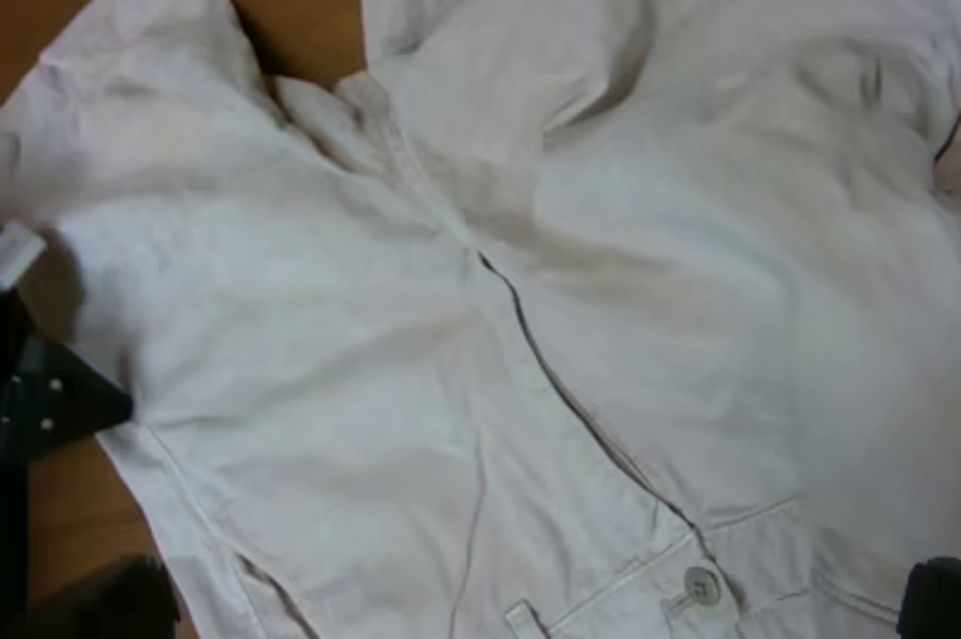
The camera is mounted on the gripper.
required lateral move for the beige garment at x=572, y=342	Right.
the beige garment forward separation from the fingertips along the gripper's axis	234mm.
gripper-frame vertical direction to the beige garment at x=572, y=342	Down.
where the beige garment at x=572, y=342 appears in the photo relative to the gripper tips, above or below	Above.
